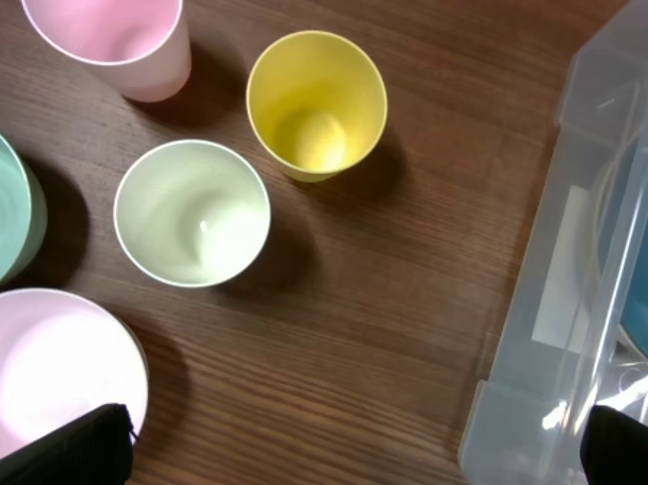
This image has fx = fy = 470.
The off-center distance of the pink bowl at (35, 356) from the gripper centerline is 211mm left.
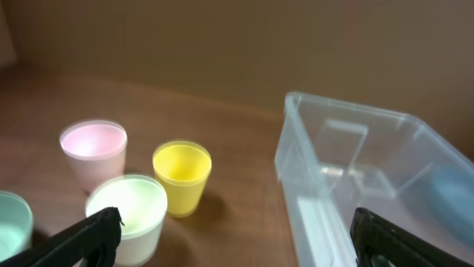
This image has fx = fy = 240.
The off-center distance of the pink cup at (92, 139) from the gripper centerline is 204mm left.
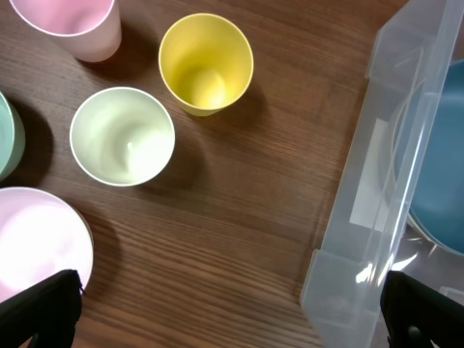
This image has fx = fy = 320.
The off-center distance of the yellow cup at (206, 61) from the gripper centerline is 28mm left.
